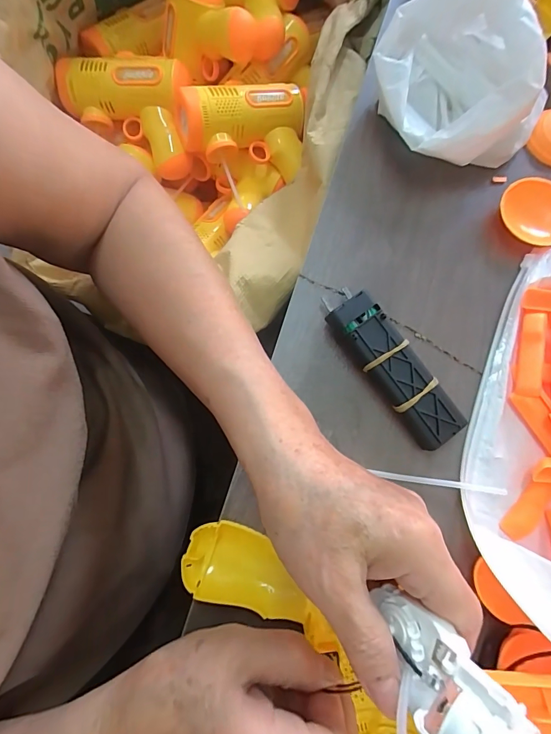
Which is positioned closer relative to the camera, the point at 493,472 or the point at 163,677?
the point at 163,677

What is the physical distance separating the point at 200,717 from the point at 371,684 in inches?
2.76

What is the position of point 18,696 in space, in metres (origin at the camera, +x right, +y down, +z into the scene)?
(-0.143, 0.183, 0.229)

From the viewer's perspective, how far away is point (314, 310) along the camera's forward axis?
0.281m

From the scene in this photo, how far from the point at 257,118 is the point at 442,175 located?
0.205 metres

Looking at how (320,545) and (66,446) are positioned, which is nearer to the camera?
(320,545)

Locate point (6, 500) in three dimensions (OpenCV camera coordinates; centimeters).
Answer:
(-11.3, 5.5, 16.8)

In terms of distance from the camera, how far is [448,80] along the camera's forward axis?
0.292m

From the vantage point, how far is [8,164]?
0.177 m

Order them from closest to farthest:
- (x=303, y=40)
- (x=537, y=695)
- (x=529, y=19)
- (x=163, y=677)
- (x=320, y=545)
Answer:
(x=320, y=545), (x=163, y=677), (x=537, y=695), (x=529, y=19), (x=303, y=40)

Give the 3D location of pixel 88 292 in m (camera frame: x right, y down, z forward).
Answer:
(-0.147, -0.060, 0.307)

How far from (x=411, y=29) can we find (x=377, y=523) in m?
0.345

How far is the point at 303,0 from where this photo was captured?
450 millimetres

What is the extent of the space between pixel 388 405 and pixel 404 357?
38 mm

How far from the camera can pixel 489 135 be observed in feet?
0.879

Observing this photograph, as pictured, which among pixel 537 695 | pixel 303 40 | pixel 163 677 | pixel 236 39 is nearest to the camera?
pixel 163 677

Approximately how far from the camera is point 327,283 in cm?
28.3

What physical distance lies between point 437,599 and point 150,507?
0.201 meters

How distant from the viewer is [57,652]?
24.2 cm

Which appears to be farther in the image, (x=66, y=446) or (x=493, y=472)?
(x=493, y=472)

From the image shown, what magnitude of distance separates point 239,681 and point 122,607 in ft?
0.442

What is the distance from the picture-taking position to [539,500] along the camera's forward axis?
253 mm

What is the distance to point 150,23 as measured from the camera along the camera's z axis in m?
0.445
